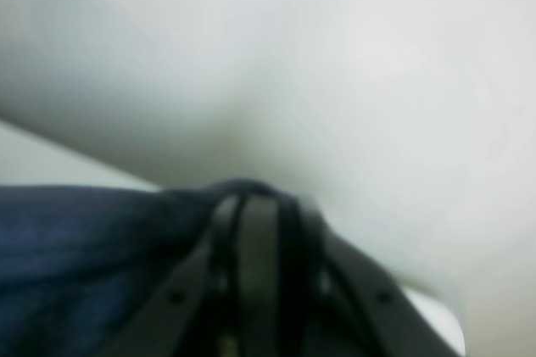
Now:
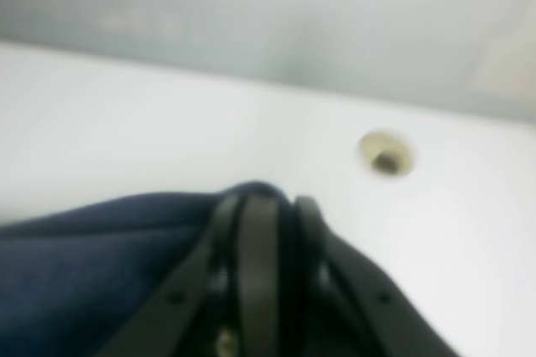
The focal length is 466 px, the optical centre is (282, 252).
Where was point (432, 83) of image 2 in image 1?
[375, 243]
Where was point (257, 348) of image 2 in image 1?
on the gripper
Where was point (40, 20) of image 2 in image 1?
[39, 92]
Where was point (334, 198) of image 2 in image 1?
hidden
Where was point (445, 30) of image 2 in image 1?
[394, 209]
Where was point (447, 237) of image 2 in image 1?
out of view
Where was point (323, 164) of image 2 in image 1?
hidden
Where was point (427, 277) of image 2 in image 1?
out of view
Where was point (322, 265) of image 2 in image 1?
on the gripper
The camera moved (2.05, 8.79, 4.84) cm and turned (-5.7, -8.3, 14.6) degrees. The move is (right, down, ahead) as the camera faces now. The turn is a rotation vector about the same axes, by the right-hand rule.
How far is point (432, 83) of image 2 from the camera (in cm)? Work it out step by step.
In image 1: (375, 243)
Lens distortion: small
Corrected for the turn = (375, 243) rotated by (5.7, 8.3, -14.6) degrees = (437, 162)
Shift in y = 162 - 83 = 79 px
Pixels from centre = 162 - 252 = -90 px
Depth = (focal length * move down - pixels from centre * move ahead) / shift = (466 * 8.79 - (-90) * 4.84) / 79 = (4096.14 - (-435.6)) / 79 = 4531.74 / 79 = 57.4 cm
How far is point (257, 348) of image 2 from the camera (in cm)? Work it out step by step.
In image 1: it moves with the camera, so can't triangulate
Estimated depth ~ 9.8 cm
